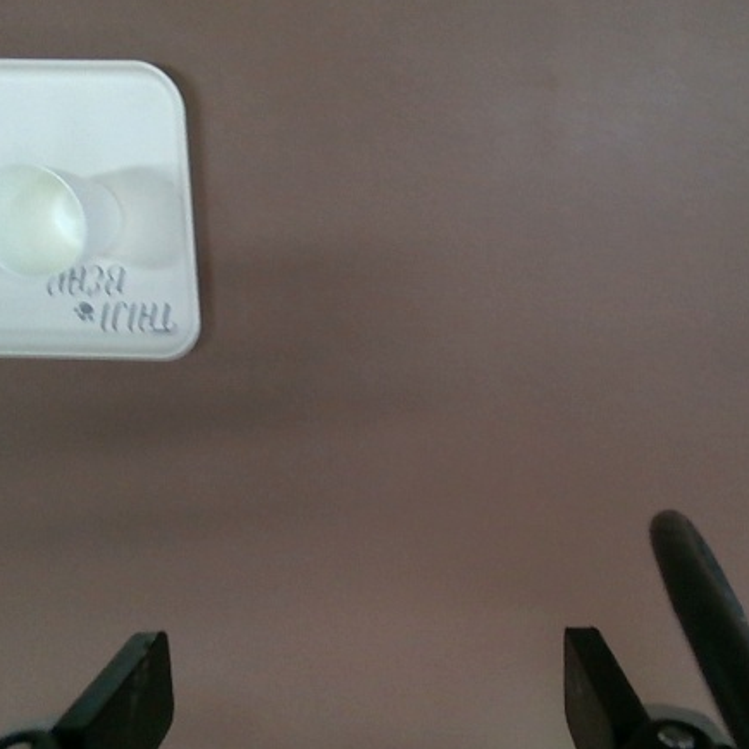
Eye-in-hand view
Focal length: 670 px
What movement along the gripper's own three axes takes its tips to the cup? Left 10.1 inches, up 5.9 inches, forward 13.0 inches
